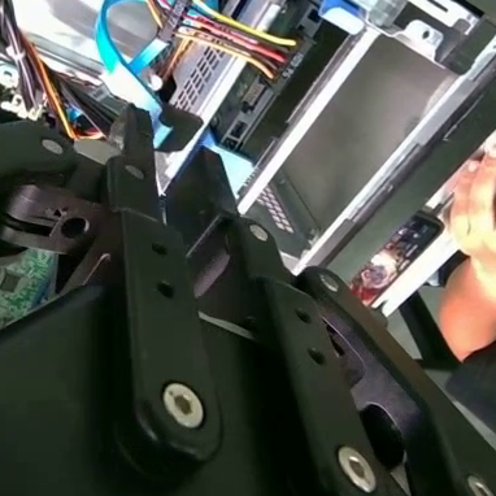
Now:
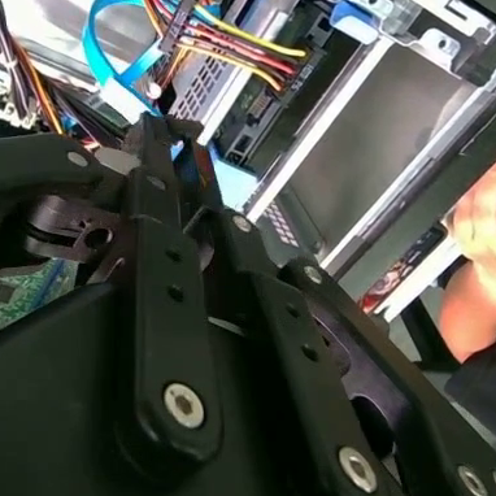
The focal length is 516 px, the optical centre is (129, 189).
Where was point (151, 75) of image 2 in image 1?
[152, 68]
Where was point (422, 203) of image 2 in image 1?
[409, 187]
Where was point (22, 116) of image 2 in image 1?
[29, 107]
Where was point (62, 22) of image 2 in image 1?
[68, 18]
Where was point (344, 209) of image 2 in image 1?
[337, 197]
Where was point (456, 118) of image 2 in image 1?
[439, 106]
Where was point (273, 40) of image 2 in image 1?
[266, 31]
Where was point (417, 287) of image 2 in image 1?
[415, 281]
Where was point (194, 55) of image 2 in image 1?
[194, 46]
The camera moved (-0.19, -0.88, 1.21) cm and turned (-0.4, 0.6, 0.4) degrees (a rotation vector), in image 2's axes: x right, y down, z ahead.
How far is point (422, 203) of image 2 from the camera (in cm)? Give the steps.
In image 1: (409, 187)
Lens distortion: small
Corrected for the turn = (409, 187) rotated by (0.4, -0.6, -0.4) degrees = (402, 181)
Disparity in y = 181 - 203 = -22 px
Pixels from centre = 181 - 189 = -8 px
Depth = (focal length * move down - pixels from centre * move ahead) / disparity = (516 * (-0.88) - (-8) * 1.21) / (-22) = (-454.08 - (-9.68)) / (-22) = -444.4 / (-22) = 20.2 cm
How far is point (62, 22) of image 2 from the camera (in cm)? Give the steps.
In image 1: (68, 18)
Lens distortion: small
Corrected for the turn = (68, 18) rotated by (0.4, -0.6, -0.4) degrees = (61, 14)
Disparity in y = 14 - 22 = -8 px, too small to triangulate
Depth by eye ≈ 33.0 cm
